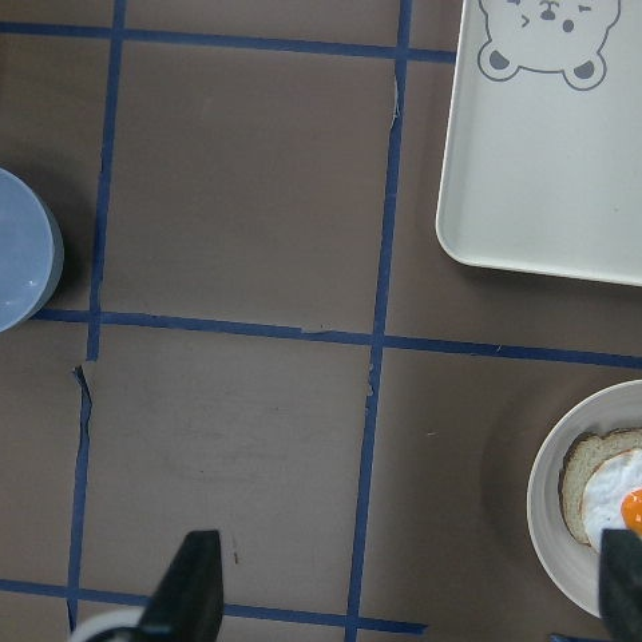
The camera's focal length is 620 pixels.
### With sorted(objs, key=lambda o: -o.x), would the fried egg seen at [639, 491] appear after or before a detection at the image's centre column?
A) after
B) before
B) before

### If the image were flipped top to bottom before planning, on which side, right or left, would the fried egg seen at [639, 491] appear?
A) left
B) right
B) right

